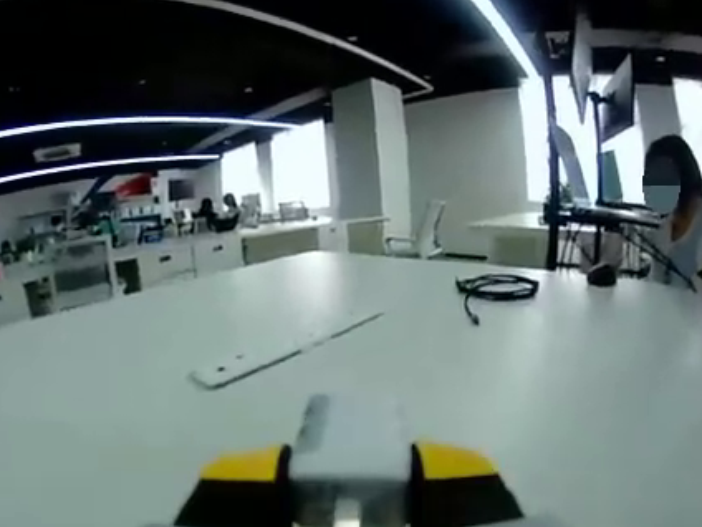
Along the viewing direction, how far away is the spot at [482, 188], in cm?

493 centimetres

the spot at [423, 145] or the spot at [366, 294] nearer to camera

the spot at [366, 294]

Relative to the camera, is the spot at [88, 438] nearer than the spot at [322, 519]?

no

